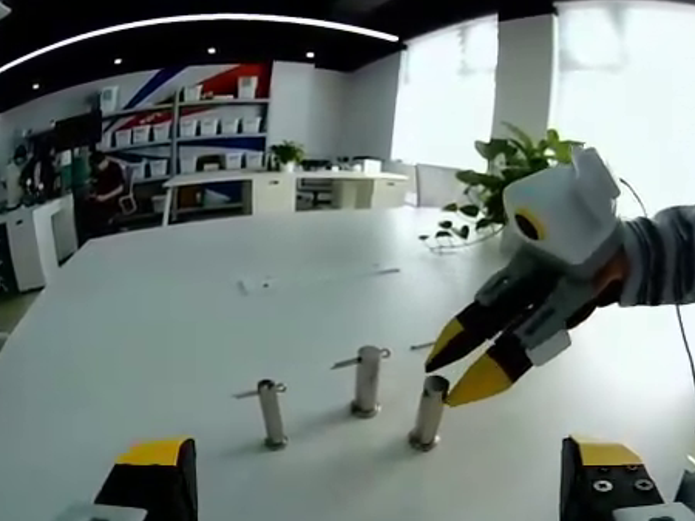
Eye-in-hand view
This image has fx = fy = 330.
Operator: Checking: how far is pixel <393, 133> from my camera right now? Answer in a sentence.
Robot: The depth of pixel <393, 133> is 438.7 centimeters.
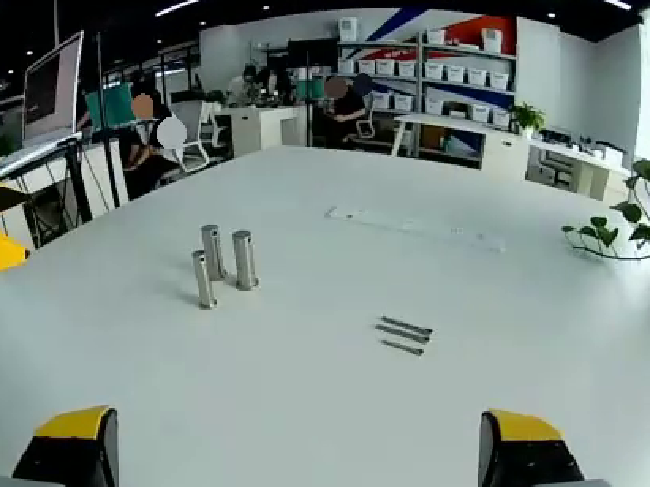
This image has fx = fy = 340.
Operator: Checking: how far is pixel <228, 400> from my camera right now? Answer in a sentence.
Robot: The depth of pixel <228, 400> is 22.4 centimeters.
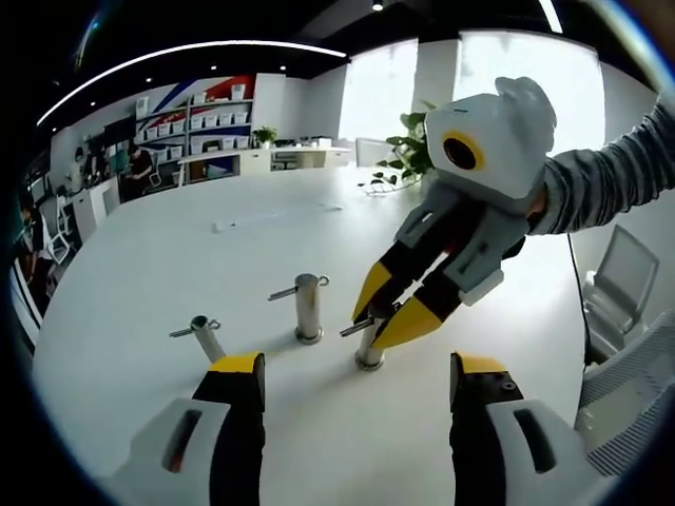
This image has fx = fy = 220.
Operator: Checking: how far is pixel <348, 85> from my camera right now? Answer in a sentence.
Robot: The depth of pixel <348, 85> is 341.4 centimeters.
